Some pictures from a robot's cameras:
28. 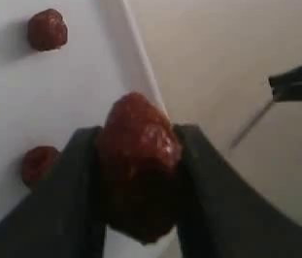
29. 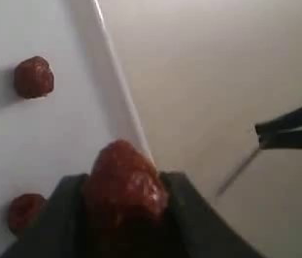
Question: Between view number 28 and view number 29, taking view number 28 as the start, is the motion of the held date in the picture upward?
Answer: no

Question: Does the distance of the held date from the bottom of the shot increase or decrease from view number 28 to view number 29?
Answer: decrease

